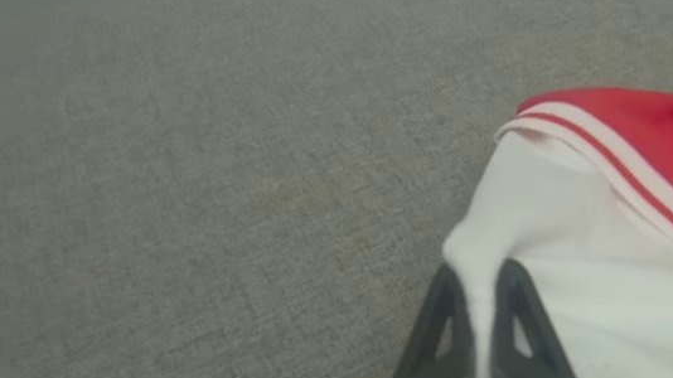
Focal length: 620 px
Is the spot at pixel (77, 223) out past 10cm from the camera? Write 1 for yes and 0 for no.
1
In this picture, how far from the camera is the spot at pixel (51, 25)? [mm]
281mm
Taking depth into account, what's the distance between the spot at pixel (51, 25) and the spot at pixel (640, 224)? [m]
0.241m
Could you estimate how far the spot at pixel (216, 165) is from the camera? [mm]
206mm
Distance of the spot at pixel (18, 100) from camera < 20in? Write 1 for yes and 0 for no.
1
